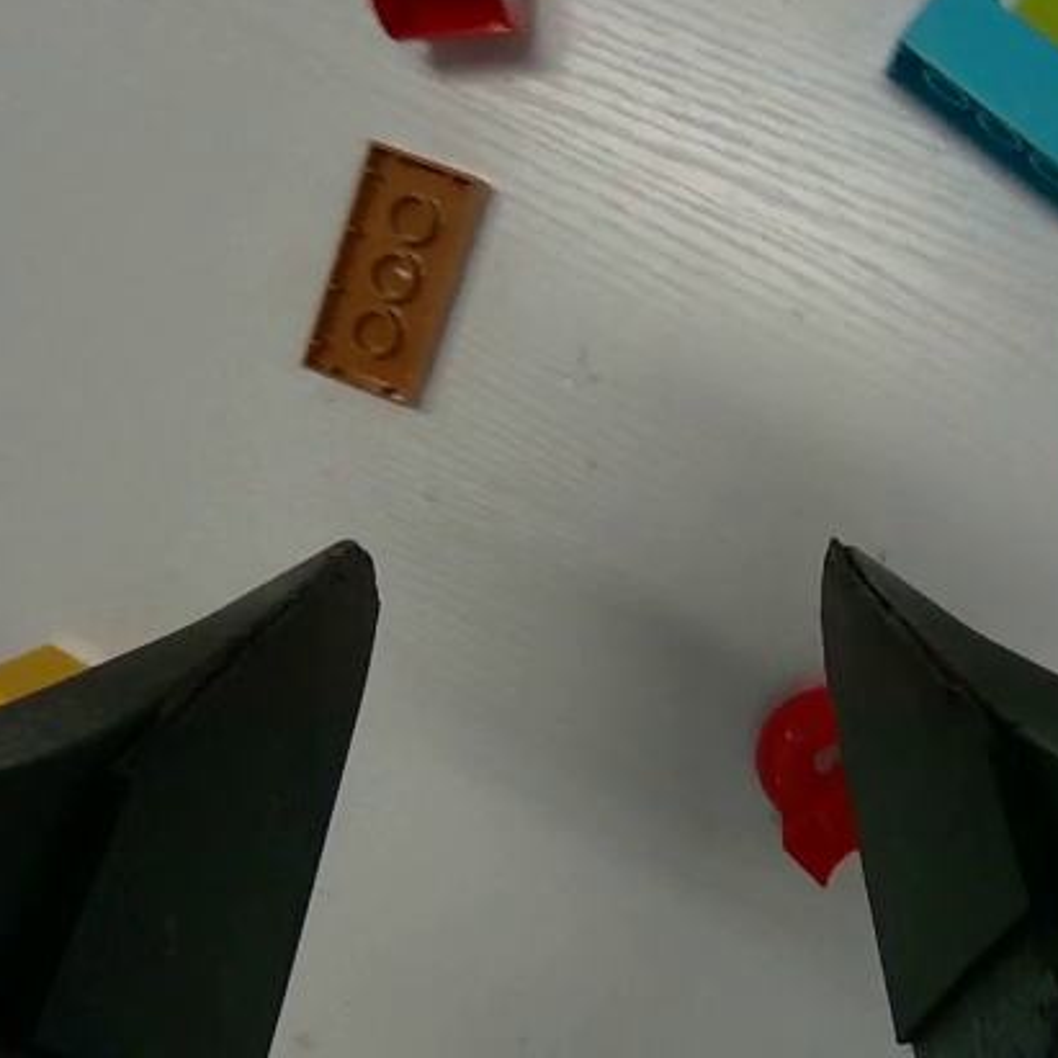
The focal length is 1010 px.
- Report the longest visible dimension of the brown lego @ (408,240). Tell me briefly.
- Approximately 63 mm.
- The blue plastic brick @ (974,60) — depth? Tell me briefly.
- It's 222 mm away.
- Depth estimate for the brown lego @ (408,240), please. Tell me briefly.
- Somewhere near 266 mm.
